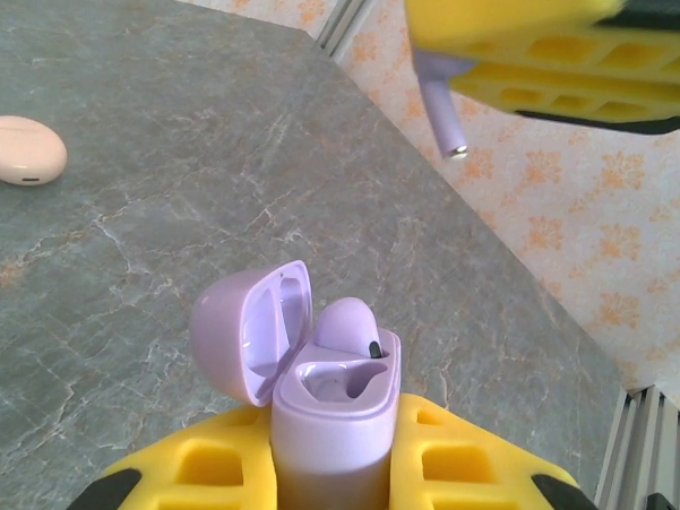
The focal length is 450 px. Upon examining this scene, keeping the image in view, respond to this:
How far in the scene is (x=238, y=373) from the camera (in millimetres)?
67

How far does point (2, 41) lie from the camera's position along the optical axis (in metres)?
0.339

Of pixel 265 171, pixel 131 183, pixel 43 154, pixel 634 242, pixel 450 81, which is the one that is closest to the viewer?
pixel 450 81

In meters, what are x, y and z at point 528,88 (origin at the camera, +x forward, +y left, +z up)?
(0.102, -0.043, 0.038)

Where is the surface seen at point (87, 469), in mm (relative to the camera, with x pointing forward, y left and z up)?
(197, 115, -98)

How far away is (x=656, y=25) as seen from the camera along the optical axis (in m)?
0.069

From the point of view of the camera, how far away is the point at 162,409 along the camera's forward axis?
0.233 metres

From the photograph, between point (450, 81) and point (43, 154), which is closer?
point (450, 81)

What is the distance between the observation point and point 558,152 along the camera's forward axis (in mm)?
619

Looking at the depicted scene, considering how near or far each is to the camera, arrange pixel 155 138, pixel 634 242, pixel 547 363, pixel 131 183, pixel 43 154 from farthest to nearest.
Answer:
pixel 634 242 > pixel 547 363 > pixel 155 138 > pixel 131 183 > pixel 43 154

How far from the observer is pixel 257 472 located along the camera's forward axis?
62 millimetres

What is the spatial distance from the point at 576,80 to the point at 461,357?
342 mm

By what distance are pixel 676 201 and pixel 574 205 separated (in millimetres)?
112

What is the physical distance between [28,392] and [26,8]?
0.356m

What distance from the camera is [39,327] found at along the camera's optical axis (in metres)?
0.223

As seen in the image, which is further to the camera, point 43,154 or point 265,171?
point 265,171

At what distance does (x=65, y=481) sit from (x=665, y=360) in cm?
68.5

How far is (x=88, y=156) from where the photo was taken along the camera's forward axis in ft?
1.028

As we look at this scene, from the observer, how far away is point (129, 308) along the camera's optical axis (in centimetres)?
25.8

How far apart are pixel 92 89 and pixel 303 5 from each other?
1.490ft

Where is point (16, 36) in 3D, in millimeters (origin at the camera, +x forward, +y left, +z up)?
(351, 262, 177)

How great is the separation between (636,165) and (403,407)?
0.624 meters

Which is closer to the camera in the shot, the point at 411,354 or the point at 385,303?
the point at 411,354
